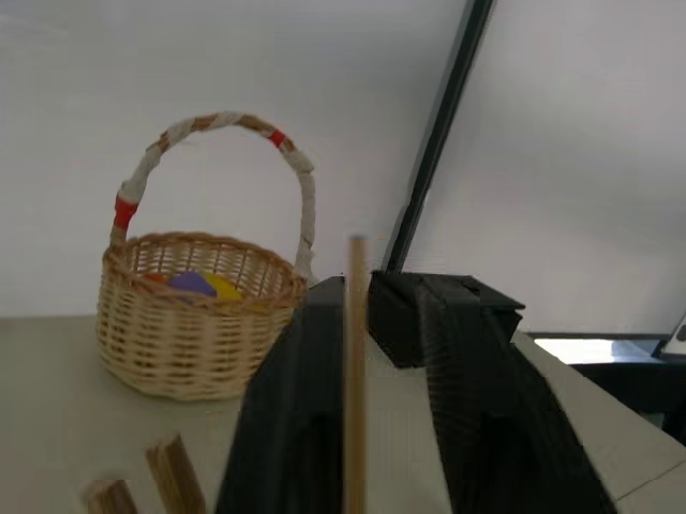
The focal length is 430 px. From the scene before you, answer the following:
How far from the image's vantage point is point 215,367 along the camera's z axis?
0.383m

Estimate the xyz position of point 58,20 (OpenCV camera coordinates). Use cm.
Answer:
(-35.8, -30.0, 52.7)

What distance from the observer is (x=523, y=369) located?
0.221 feet

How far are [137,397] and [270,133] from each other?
10.76 inches

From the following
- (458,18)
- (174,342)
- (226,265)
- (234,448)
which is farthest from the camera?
(458,18)

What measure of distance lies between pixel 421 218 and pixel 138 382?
0.709 metres

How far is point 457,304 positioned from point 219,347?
0.335 metres

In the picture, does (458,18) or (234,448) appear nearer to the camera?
(234,448)

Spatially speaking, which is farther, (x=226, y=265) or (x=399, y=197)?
(x=399, y=197)

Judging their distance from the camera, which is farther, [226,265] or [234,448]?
[226,265]

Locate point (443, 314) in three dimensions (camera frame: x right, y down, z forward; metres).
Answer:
(0.018, 0.010, 0.076)

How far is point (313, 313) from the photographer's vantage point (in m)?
0.074

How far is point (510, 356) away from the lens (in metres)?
0.069

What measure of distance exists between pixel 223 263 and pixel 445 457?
48.3 cm

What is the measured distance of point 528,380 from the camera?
6.6cm

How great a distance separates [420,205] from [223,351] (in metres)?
0.628

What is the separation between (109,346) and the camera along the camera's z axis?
39.3cm

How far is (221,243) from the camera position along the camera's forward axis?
1.709 feet

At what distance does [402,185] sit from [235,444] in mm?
865

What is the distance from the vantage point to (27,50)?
52.5cm

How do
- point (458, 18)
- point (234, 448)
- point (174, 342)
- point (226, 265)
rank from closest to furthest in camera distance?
point (234, 448) → point (174, 342) → point (226, 265) → point (458, 18)

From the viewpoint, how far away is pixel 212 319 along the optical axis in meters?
0.368

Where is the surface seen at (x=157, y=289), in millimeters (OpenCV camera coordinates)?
(-161, 27, 366)
